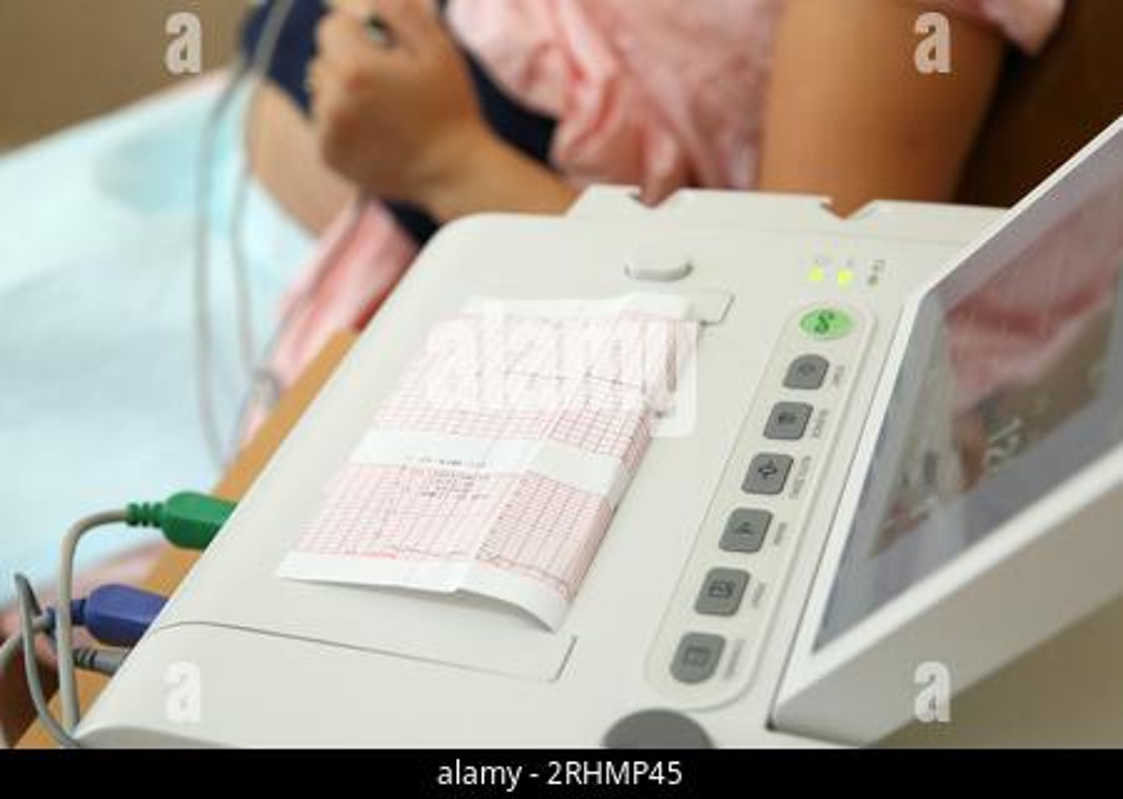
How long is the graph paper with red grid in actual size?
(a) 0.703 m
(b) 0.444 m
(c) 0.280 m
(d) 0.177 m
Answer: (d) 0.177 m
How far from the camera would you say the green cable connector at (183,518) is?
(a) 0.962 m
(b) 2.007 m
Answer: (a) 0.962 m
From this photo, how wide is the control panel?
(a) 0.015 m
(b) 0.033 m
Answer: (b) 0.033 m
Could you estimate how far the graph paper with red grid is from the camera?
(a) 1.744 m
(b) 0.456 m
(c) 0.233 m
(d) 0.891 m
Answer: (d) 0.891 m
